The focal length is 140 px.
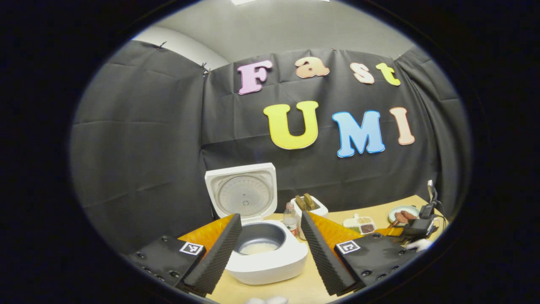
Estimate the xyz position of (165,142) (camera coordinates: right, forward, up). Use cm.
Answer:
(-65.0, 65.0, 7.9)

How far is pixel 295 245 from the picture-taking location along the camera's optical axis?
0.31 metres

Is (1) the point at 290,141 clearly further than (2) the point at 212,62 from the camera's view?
No

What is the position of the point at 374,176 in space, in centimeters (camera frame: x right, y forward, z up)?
(69.9, 69.2, -17.9)

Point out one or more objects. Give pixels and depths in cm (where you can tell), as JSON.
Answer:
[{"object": "toaster", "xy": [310, 206], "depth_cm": 57.7}, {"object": "inner pot", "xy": [260, 238], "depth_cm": 47.8}, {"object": "water bottle", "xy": [289, 217]}, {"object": "table", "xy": [295, 289]}, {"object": "rice cooker", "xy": [270, 261]}]

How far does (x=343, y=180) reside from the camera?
0.76 meters

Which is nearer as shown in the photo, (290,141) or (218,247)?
(218,247)

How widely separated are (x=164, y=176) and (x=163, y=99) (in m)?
0.57

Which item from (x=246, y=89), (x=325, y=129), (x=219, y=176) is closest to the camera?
(x=219, y=176)

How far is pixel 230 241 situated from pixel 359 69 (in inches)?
50.03

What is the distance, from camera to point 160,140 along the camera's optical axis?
0.62 metres

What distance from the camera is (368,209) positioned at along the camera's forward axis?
2.013 ft

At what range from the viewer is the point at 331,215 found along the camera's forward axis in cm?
67.0

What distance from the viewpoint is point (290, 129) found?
2.856ft

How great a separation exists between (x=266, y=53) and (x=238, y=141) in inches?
37.15

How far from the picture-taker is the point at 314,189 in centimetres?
81.6

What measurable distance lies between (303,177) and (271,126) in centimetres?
42.8

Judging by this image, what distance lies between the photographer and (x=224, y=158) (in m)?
0.95
